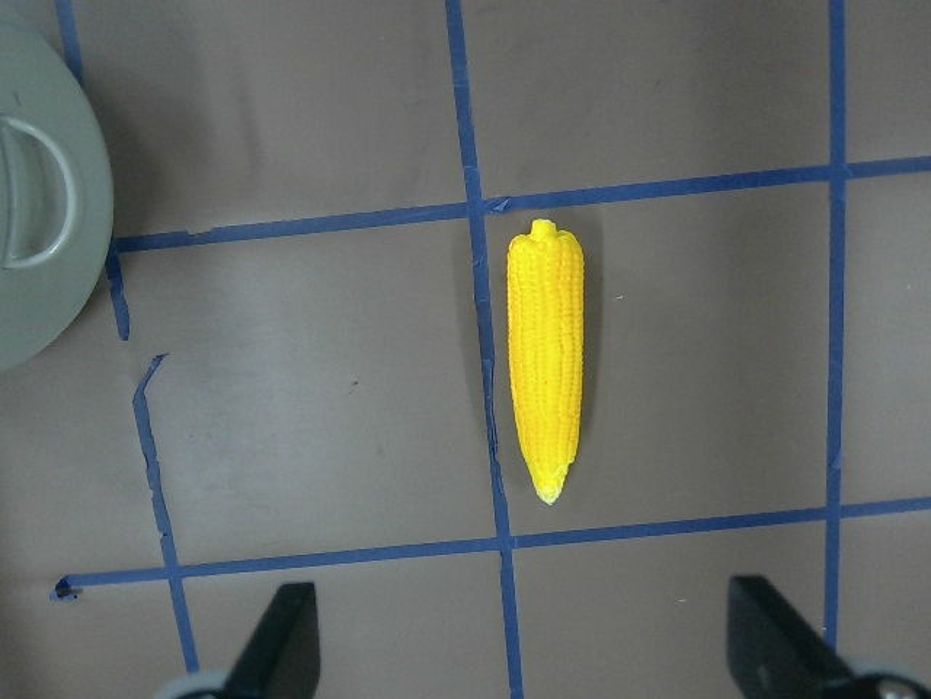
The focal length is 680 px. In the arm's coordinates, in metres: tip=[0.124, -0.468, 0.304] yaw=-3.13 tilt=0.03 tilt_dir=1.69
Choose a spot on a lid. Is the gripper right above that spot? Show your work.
Lid: at (56, 185)
Going straight down, the gripper lands at: (487, 374)
Offset right in the picture ≈ -0.221 m
Offset up in the picture ≈ 0.123 m
Picture right, in the arm's axes = (cos(yaw), sin(yaw)) = (cos(-3.13), sin(-3.13)) = (-1.000, -0.012)
Picture up, in the arm's axes = (-sin(yaw), cos(yaw)) = (0.012, -1.000)
Move = offset right × picture right + offset up × picture up = -0.221 × (-1.000, -0.012) + 0.123 × (0.012, -1.000) = (0.222, -0.120) m
Goal = tip + move = (0.124, -0.468) + (0.222, -0.120) = (0.346, -0.588) m
Length of the move = √(0.222² + (-0.120)²) = 0.252 m
Lined up (within 0.02 m)? 0.252 ≥ 0.02, so no
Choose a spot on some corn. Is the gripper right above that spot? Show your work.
Corn: at (544, 258)
Going straight down, the gripper lands at: (487, 374)
Offset right in the picture ≈ 0.035 m
Offset up in the picture ≈ 0.079 m
Picture right, in the arm's axes = (cos(yaw), sin(yaw)) = (cos(-3.13), sin(-3.13)) = (-1.000, -0.012)
Picture up, in the arm's axes = (-sin(yaw), cos(yaw)) = (0.012, -1.000)
Move = offset right × picture right + offset up × picture up = 0.035 × (-1.000, -0.012) + 0.079 × (0.012, -1.000) = (-0.034, -0.079) m
Goal = tip + move = (0.124, -0.468) + (-0.034, -0.079) = (0.090, -0.547) m
Length of the move = √((-0.034)² + (-0.079)²) = 0.086 m
Lined up (within 0.02 m)? 0.086 ≥ 0.02, so no
